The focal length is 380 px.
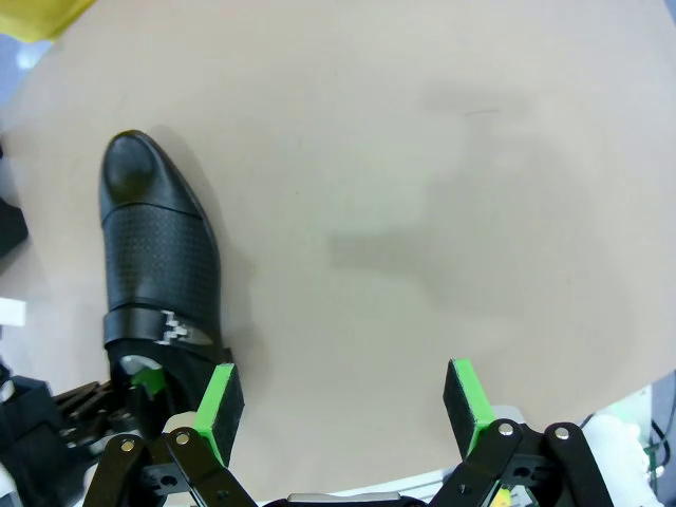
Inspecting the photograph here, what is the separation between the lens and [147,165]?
0.274 meters

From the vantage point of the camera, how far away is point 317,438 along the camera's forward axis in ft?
1.162

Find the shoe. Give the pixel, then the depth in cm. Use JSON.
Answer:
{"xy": [160, 254], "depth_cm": 26.2}

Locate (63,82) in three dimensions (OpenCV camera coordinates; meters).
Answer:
(-0.298, -0.194, 0.308)

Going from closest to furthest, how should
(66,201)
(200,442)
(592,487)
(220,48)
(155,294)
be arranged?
1. (592,487)
2. (200,442)
3. (155,294)
4. (220,48)
5. (66,201)

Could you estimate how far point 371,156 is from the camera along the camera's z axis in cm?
28.3

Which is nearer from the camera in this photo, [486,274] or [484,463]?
[484,463]

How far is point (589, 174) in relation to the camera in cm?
25.5

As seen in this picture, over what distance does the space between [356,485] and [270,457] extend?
9.7 centimetres

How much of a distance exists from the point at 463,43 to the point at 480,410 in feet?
0.860

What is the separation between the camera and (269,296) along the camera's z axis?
0.324m

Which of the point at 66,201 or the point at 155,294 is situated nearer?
the point at 155,294

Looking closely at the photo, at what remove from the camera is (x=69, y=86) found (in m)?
0.308

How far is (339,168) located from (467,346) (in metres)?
0.181

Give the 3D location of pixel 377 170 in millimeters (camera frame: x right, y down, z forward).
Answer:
(30, -68, 284)

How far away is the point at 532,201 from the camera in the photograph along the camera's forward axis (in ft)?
0.883

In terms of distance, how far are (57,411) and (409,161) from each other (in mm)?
301

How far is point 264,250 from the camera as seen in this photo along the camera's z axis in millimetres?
314
